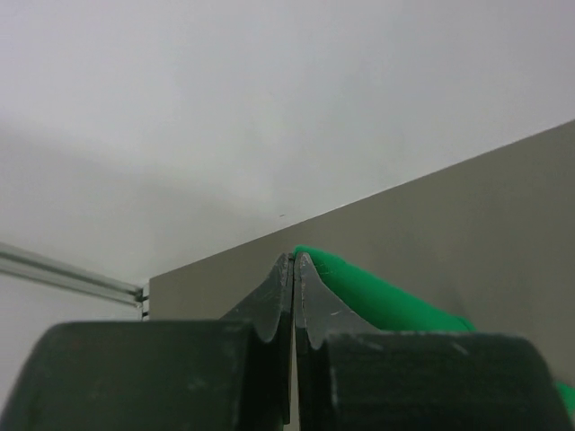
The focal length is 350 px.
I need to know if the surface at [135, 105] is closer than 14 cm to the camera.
No.

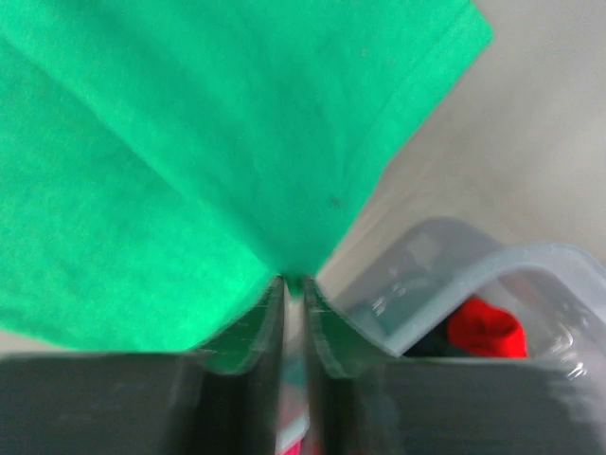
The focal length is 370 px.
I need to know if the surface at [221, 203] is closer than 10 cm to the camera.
No.

